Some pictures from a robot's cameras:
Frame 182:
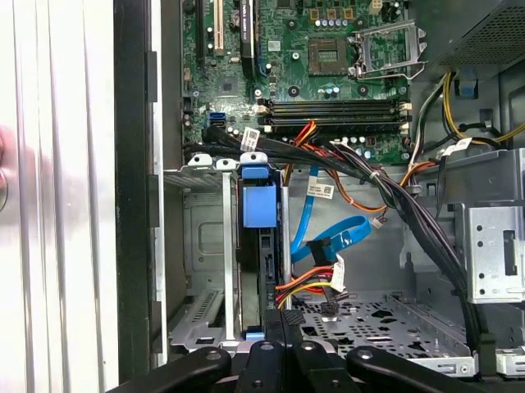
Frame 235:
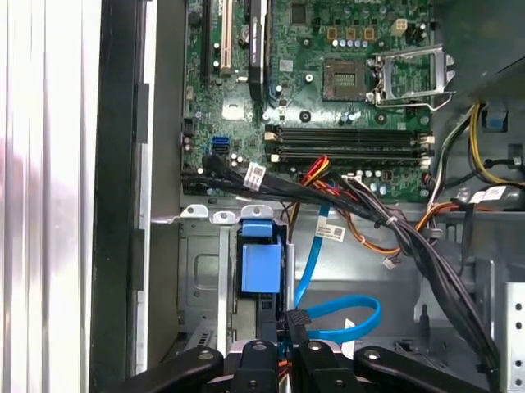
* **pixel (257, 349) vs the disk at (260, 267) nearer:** Pixel (257, 349)
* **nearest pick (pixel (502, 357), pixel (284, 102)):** Pixel (502, 357)
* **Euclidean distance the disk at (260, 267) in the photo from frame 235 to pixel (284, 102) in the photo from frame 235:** 19.7 centimetres
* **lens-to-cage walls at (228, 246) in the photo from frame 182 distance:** 21.0 centimetres
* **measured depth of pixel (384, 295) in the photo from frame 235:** 33.3 centimetres
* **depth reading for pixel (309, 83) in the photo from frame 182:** 35.3 centimetres
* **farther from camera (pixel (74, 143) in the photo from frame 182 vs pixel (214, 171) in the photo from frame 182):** Pixel (74, 143) in the photo from frame 182
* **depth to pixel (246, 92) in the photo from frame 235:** 32.3 centimetres
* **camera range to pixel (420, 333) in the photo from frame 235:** 33.1 centimetres
